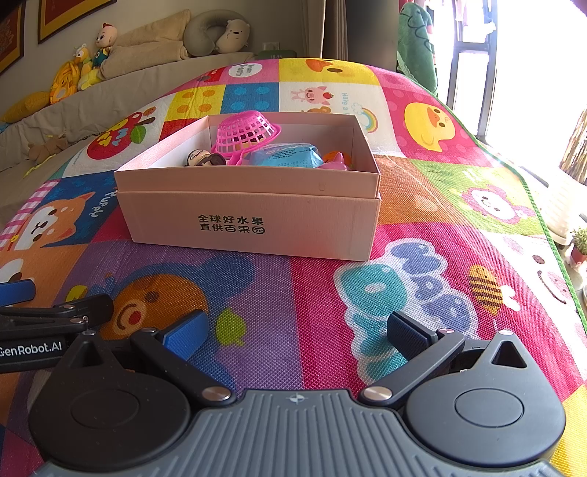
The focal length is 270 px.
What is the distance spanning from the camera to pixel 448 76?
2.335 meters

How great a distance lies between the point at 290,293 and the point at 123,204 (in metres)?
0.151

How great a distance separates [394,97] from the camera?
0.449 m

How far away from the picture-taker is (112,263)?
0.193 metres

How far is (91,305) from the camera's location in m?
0.131

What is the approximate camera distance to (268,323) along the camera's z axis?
156 millimetres

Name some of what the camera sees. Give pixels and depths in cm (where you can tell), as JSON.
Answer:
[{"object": "upturned pink mesh basket", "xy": [244, 131]}, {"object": "pink cardboard box", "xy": [250, 217], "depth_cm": 18.2}, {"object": "beige sofa", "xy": [110, 99], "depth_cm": 93.9}, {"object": "blue packet", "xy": [284, 156], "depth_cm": 22.7}, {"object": "pink-and-orange toy", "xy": [338, 161]}]

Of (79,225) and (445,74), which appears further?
(445,74)

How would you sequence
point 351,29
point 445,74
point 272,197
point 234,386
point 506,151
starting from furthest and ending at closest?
point 445,74, point 506,151, point 351,29, point 272,197, point 234,386

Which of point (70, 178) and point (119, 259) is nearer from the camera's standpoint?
point (119, 259)

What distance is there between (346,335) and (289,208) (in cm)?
8.6

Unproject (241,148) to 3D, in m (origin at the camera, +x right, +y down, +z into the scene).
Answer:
(-0.056, -0.101, 0.259)

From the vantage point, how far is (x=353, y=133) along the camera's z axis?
31.0cm

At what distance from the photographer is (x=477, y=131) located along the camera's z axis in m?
2.106

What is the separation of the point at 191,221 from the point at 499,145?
2776 millimetres

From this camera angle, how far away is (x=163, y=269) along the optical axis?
19.0 cm

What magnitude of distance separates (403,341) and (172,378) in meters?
0.098

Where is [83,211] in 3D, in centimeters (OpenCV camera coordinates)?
(-27.1, -4.7, 26.7)
